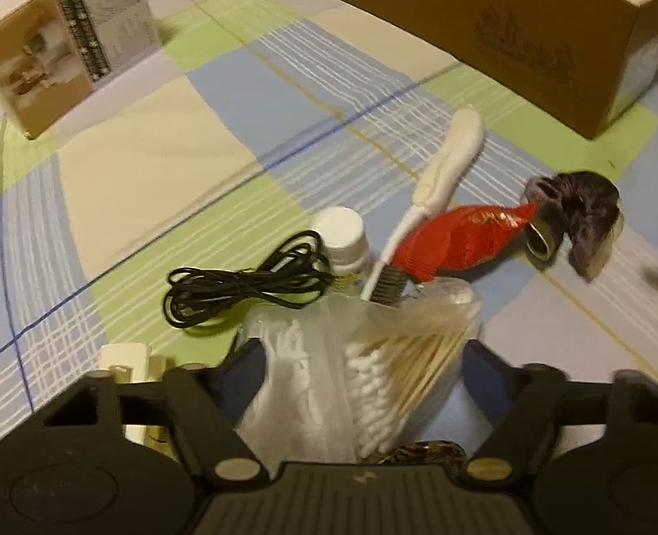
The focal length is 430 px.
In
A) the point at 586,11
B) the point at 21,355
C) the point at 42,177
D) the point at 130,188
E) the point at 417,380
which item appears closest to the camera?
the point at 417,380

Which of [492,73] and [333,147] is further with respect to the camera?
[492,73]

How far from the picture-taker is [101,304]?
0.247 metres

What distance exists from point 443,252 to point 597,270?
10.3cm

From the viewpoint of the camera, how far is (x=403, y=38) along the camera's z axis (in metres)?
0.367

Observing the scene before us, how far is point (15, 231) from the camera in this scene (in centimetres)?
29.1

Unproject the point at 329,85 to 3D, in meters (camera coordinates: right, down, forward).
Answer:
(-0.002, -0.151, 0.336)

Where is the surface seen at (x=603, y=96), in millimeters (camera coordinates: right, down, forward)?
(189, -117, 236)

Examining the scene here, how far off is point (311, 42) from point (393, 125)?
15.3cm

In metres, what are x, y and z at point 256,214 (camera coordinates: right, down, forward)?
(-0.047, -0.034, 0.270)

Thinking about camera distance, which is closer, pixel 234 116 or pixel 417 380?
pixel 417 380

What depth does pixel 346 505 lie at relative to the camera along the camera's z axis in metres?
0.055

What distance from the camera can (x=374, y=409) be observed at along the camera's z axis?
150mm

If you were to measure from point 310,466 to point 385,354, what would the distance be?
88mm

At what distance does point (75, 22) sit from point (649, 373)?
0.534m

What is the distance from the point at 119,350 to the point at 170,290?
42 mm

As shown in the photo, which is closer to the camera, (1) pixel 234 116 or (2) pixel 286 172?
(2) pixel 286 172

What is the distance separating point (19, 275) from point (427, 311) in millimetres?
294

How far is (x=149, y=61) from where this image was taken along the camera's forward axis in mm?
400

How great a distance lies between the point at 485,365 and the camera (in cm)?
11.5

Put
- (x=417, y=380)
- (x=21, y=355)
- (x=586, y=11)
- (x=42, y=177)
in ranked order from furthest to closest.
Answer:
(x=42, y=177), (x=21, y=355), (x=586, y=11), (x=417, y=380)

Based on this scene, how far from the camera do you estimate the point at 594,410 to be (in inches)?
3.11

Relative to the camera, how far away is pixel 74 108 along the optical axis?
373mm
